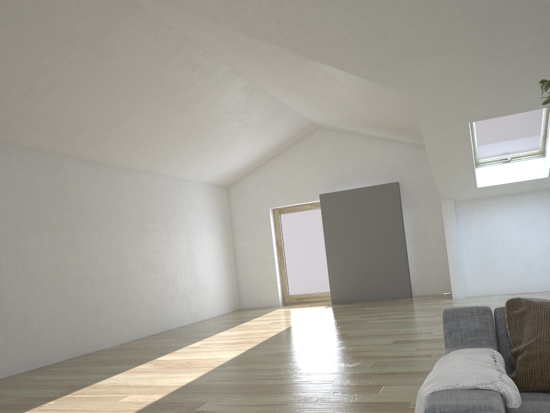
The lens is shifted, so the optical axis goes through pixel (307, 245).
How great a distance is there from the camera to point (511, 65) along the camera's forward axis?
5223mm

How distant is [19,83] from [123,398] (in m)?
3.51

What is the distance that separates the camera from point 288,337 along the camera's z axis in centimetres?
608

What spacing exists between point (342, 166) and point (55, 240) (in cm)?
562

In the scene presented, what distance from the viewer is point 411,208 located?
30.8ft

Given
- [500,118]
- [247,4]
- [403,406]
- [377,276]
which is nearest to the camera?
[403,406]

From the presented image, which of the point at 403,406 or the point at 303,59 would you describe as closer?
the point at 403,406

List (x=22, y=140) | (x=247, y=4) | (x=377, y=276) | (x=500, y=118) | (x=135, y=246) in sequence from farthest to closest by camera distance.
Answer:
(x=377, y=276), (x=135, y=246), (x=500, y=118), (x=22, y=140), (x=247, y=4)

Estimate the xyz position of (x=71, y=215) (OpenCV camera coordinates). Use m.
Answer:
(-3.29, -0.42, 6.63)

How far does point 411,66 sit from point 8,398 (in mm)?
5241

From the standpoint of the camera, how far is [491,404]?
1.25 metres

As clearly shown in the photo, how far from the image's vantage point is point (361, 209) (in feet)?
30.9

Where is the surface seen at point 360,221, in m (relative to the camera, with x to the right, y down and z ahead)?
(1.03, -0.49, 9.44)

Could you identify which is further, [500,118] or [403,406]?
[500,118]

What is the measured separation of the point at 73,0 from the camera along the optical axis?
173 inches

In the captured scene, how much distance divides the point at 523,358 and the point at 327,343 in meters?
3.74

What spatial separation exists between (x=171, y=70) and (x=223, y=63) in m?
0.73

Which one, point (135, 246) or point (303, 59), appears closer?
point (303, 59)

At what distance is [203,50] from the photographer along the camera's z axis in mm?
5936

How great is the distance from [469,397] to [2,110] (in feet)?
19.1

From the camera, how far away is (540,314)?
70.4 inches

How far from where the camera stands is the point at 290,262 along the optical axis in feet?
34.6

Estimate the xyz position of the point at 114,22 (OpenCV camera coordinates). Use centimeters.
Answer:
(-197, -227, 485)
